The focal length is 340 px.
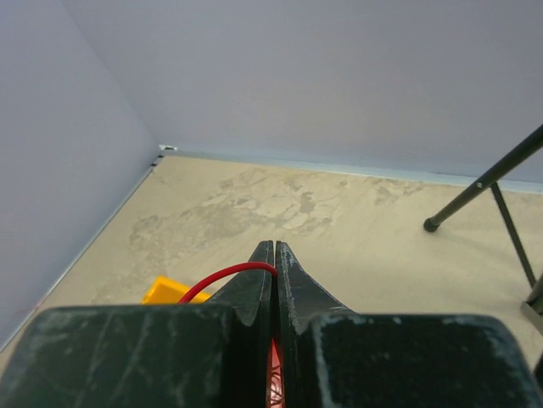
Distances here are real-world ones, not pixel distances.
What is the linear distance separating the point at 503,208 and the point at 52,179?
72.9 centimetres

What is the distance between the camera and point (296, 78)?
0.522m

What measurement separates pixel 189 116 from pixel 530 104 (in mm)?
586

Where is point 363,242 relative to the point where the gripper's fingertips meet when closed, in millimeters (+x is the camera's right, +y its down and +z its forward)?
(124, 30, 332)

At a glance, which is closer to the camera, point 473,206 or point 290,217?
point 473,206

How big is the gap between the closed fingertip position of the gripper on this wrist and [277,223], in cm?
40.4

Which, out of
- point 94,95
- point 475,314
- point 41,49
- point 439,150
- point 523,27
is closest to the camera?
point 475,314

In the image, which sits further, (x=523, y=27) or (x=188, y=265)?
(x=188, y=265)

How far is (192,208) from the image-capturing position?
63.8cm

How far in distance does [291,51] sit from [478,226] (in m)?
0.360

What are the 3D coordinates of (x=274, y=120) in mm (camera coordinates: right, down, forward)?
(-7, -161, 606)

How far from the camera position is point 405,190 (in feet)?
1.704

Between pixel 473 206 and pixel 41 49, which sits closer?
pixel 473 206

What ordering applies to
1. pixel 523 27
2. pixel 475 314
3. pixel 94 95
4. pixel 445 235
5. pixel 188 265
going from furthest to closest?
pixel 94 95, pixel 188 265, pixel 445 235, pixel 523 27, pixel 475 314

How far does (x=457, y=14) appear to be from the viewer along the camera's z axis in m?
0.369

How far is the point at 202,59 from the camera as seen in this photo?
1.878ft

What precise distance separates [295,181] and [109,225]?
1.288 ft

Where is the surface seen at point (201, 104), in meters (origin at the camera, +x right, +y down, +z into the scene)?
(-0.152, -0.206, 0.661)

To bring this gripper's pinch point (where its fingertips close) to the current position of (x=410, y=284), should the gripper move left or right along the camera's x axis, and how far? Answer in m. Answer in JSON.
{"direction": "right", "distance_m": 0.170}

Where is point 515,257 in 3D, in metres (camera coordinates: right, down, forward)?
(0.292, 0.060, 0.405)

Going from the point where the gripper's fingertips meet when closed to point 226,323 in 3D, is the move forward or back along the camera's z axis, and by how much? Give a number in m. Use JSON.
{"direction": "back", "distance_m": 0.114}

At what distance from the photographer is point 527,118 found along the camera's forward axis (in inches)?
16.49

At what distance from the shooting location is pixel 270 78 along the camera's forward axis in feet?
1.782

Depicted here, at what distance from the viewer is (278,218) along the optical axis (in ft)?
1.830

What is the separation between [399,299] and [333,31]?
0.359 metres

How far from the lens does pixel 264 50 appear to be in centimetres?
50.8

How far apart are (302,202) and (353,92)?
19.1 cm
